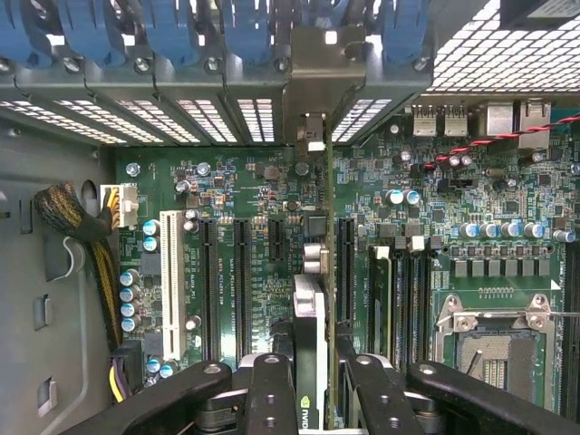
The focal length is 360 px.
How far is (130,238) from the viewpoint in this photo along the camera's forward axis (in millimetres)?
213

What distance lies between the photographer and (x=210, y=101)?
0.121m

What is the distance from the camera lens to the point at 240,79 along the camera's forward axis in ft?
0.346

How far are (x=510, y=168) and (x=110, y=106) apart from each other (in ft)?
0.725

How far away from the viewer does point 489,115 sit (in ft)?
0.619

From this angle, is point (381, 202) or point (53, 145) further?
point (381, 202)

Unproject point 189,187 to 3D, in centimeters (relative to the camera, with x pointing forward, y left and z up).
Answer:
(21.3, 5.9, 2.1)

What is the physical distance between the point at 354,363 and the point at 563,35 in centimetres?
13.0

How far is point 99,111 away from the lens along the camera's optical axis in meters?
0.129

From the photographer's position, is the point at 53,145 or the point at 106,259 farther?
the point at 106,259

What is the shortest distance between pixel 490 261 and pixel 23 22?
0.783 ft

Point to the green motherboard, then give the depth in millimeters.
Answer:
(244,181), 215 millimeters

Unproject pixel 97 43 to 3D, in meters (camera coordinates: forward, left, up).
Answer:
(0.092, 0.050, 0.047)

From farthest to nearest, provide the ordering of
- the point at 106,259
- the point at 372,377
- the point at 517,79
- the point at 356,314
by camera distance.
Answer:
the point at 356,314, the point at 106,259, the point at 517,79, the point at 372,377

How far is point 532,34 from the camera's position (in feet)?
0.389

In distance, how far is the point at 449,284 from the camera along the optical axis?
22.0 centimetres

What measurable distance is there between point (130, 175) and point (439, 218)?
188 millimetres

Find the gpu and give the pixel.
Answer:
(310, 307)

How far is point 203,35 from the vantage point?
0.101m

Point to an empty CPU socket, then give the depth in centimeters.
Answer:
(497, 352), 22.1 centimeters
